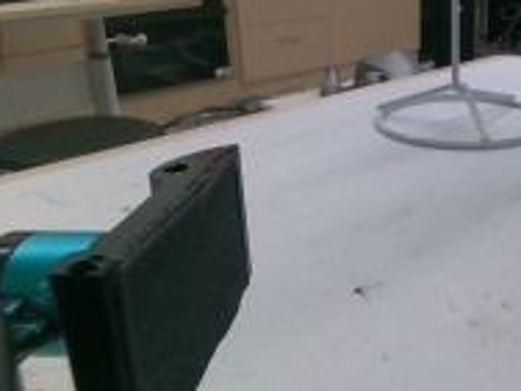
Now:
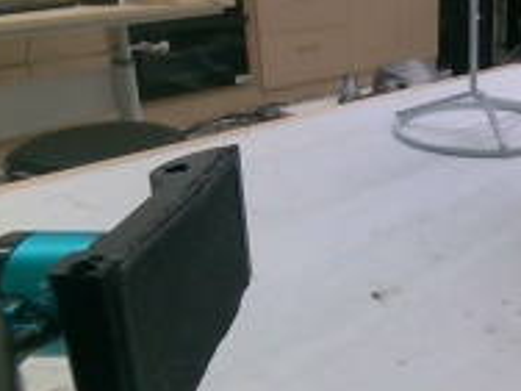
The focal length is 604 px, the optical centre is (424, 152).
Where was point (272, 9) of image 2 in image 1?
[252, 1]
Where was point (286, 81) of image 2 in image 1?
[267, 74]
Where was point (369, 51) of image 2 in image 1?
[350, 43]
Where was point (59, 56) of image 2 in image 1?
[33, 50]
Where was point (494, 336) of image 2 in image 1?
[478, 330]
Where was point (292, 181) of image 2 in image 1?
[273, 176]
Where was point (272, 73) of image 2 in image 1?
[253, 66]
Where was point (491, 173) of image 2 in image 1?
[474, 165]
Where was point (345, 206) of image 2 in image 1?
[326, 200]
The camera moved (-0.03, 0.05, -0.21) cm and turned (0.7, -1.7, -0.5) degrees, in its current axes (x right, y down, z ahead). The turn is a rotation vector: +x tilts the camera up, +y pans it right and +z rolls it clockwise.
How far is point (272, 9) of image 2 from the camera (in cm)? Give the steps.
In image 1: (252, 1)
Lens distortion: small
With the camera's turn undone = (252, 1) rotated by (-0.7, 1.7, 0.5) degrees = (273, 9)
Parallax in x = 273 - 272 = 1 px, too small to triangulate
Depth ~ 291.6 cm
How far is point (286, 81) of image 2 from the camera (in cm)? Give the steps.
In image 1: (267, 74)
Lens distortion: small
With the camera's turn undone = (267, 74) rotated by (-0.7, 1.7, 0.5) degrees = (287, 81)
Parallax in x = 287 - 286 = 1 px, too small to triangulate
Depth ~ 306.7 cm
